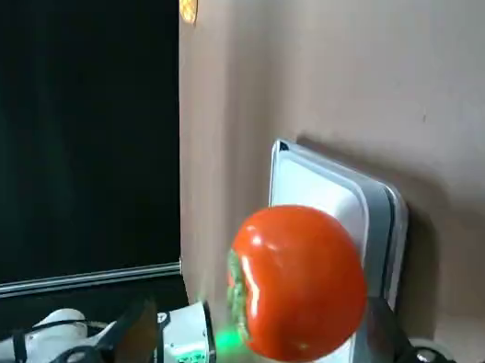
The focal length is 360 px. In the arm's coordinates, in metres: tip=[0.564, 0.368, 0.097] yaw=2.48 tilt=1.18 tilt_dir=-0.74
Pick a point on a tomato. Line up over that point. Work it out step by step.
Tomato: pixel (297, 281)
Going straight down, the gripper lands at: (298, 294)
Gap right in the picture ≈ -0.001 m
Gap up in the picture ≈ 0.006 m
Picture right, in the arm's axes = (cos(yaw), sin(yaw)) = (cos(2.48), sin(2.48)) = (-0.789, 0.614)
Picture up, in the arm's axes = (-sin(yaw), cos(yaw)) = (-0.614, -0.789)
Move = gap right × picture right + gap up × picture up = -0.001 × (-0.789, 0.614) + 0.006 × (-0.614, -0.789) = (-0.003, -0.005) m
Goal = tip + move = (0.564, 0.368) + (-0.003, -0.005) = (0.561, 0.363) m
Distance to move = √((-0.003)² + (-0.005)²) = 0.006 m
Already lined up (within 0.02 m)? 0.006 < 0.02, so yes
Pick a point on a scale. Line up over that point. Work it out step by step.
Scale: pixel (341, 197)
Going straight down, the gripper lands at: (298, 294)
Gap right in the picture ≈ -0.042 m (measured in the arm's xy plane; from this camera angle, the point appears right of the landing spot)
Gap up in the picture ≈ 0.038 m
Picture right, in the arm's axes = (cos(yaw), sin(yaw)) = (cos(2.48), sin(2.48)) = (-0.789, 0.614)
Picture up, in the arm's axes = (-sin(yaw), cos(yaw)) = (-0.614, -0.789)
Move = gap right × picture right + gap up × picture up = -0.042 × (-0.789, 0.614) + 0.038 × (-0.614, -0.789) = (0.010, -0.056) m
Goal = tip + move = (0.564, 0.368) + (0.010, -0.056) = (0.574, 0.312) m
Distance to move = √(0.010² + (-0.056)²) = 0.057 m
Already lined up (within 0.02 m)? 0.057 ≥ 0.02, so no
